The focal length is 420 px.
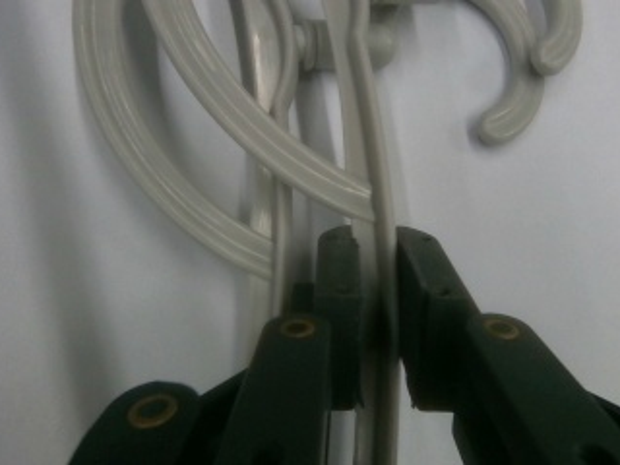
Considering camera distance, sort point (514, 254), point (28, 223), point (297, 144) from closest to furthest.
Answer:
1. point (297, 144)
2. point (28, 223)
3. point (514, 254)

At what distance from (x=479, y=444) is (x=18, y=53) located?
0.134 meters

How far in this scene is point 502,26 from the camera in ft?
0.443

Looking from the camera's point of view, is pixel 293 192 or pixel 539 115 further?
pixel 539 115

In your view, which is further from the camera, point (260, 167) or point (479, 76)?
point (479, 76)

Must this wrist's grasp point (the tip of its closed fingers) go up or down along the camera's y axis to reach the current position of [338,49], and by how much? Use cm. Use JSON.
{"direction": "up", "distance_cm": 4.7}

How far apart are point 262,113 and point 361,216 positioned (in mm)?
28

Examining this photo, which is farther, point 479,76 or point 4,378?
point 479,76

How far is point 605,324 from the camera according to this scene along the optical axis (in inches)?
4.94

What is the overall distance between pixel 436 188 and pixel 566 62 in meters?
0.068

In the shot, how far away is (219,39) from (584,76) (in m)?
0.122

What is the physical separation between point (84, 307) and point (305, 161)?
0.211 feet

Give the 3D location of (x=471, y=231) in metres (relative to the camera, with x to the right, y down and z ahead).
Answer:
(0.048, 0.000, 0.123)

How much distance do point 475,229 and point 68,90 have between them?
0.117 meters

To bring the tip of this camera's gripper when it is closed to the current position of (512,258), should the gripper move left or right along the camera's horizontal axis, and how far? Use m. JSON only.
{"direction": "right", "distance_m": 0.046}

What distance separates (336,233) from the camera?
3.55 inches

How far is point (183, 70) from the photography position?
0.256ft

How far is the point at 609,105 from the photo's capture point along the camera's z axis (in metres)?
0.140

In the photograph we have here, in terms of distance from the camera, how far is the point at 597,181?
0.439ft

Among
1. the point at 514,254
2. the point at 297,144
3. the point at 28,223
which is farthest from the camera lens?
the point at 514,254

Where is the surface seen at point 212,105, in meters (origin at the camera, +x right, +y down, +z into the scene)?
(-0.018, -0.023, 0.078)

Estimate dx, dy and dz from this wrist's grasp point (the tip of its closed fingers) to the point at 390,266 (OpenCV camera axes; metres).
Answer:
(0.001, 0.000, -0.026)

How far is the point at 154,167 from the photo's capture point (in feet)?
0.337

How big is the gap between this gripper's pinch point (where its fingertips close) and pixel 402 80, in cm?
5.7

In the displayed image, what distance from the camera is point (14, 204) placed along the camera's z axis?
0.103 m

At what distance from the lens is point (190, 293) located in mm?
107

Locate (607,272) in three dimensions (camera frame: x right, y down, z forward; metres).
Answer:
(0.095, 0.013, 0.129)
